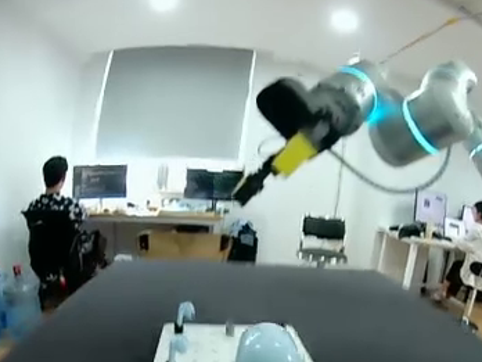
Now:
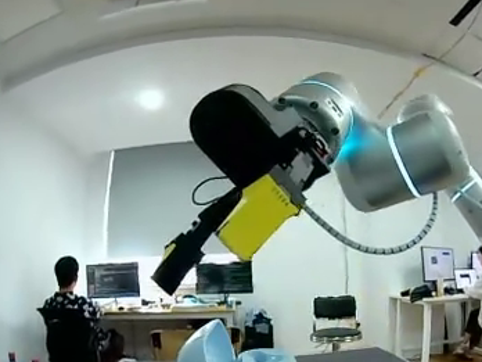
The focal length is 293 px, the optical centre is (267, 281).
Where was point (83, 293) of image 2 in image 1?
[69, 194]
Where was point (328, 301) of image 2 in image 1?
[319, 222]
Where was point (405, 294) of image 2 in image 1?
[393, 229]
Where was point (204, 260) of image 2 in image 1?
[195, 165]
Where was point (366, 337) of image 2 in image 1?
[351, 263]
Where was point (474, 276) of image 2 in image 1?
[463, 229]
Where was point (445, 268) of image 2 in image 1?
[436, 213]
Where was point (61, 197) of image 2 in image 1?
[53, 98]
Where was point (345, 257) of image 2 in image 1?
[339, 180]
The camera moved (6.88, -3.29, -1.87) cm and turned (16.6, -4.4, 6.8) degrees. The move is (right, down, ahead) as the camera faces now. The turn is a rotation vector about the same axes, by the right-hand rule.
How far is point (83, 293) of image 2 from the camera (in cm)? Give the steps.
Match in image 1: (69, 194)
Lens distortion: too large to triangulate
Depth ≈ 262.1 cm
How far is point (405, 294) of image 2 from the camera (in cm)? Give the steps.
Match in image 1: (393, 229)
Lens distortion: too large to triangulate
Depth ≈ 247.7 cm
